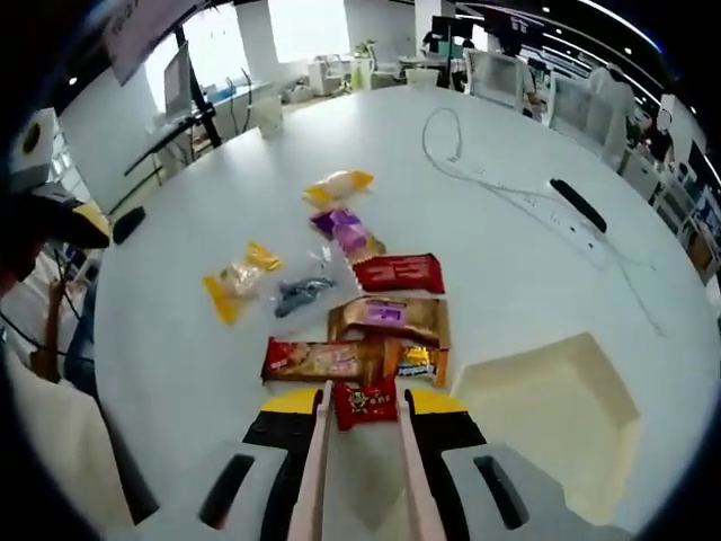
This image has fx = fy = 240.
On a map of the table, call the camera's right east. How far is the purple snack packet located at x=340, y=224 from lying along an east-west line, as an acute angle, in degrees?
54°
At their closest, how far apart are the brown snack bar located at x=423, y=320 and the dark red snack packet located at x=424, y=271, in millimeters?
10 mm
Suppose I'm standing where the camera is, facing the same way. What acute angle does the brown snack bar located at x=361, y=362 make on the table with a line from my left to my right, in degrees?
1°
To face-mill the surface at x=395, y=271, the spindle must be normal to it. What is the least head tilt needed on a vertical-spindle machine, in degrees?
5°
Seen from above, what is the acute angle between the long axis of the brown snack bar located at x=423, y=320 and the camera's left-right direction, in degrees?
5°
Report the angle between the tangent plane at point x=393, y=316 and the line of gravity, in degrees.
85°
